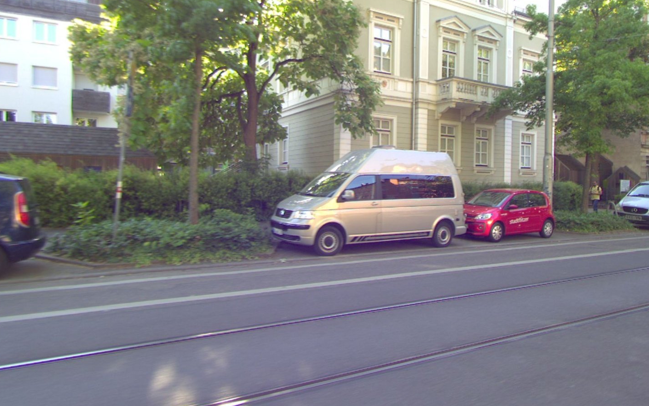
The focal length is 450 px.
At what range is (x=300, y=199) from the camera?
32.6 feet

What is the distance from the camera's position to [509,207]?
13223 mm

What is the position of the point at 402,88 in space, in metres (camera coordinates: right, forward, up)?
(3.41, 19.19, 4.80)

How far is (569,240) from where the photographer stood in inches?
481

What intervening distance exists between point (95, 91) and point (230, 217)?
25251 mm

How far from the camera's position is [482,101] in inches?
781

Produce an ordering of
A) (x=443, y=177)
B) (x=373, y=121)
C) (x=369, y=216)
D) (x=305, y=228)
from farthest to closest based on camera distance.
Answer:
(x=373, y=121) > (x=443, y=177) > (x=369, y=216) > (x=305, y=228)

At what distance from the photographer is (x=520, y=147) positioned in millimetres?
23546

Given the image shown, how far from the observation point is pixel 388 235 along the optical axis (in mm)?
10763

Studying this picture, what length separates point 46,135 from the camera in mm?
13331

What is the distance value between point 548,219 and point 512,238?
2.33 metres

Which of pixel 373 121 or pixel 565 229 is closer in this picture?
pixel 565 229

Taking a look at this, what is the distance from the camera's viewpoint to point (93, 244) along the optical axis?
8.54 m

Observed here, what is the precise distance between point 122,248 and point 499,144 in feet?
61.6

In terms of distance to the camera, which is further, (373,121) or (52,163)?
(373,121)

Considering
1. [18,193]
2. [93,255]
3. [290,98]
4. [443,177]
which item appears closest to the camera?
[18,193]

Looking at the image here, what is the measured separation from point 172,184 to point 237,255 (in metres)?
5.18

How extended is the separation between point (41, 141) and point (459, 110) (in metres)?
16.4

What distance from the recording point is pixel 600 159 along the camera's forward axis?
30.6m

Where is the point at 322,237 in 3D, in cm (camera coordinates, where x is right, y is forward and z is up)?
(-3, 986, -73)

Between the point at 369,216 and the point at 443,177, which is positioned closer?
the point at 369,216

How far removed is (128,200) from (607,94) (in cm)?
1682

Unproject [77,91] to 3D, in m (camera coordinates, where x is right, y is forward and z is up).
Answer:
(-16.41, 29.98, 7.18)
